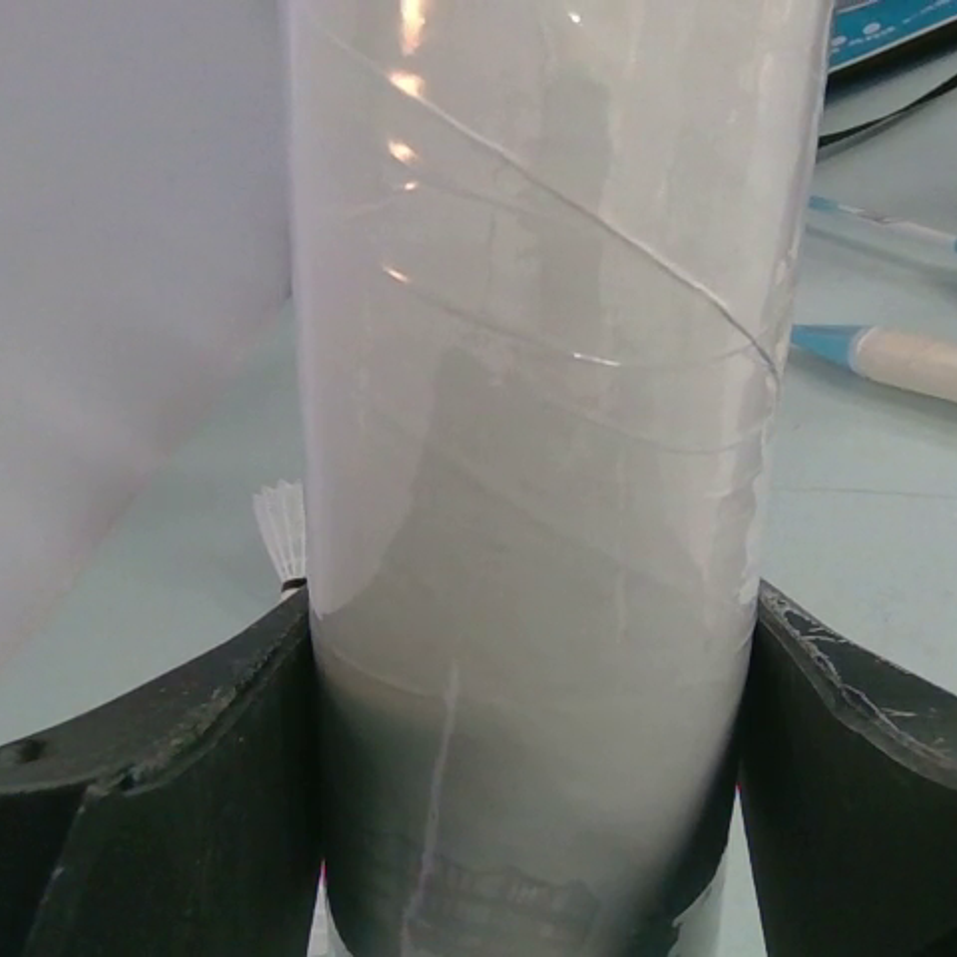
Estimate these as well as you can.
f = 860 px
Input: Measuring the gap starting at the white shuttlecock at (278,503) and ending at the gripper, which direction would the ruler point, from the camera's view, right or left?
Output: right
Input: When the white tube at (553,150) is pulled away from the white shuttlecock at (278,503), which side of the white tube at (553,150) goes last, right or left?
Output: left
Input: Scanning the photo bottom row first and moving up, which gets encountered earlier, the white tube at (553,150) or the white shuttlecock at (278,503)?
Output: the white shuttlecock
